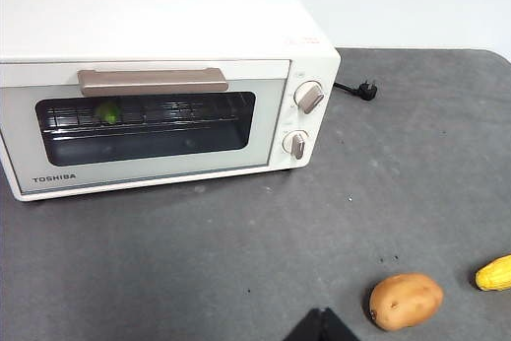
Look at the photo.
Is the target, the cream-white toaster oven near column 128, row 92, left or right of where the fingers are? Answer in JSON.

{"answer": "left"}

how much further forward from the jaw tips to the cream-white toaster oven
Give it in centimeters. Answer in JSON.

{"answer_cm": 32.1}

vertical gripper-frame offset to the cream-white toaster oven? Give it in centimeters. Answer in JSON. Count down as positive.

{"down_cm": -4.8}

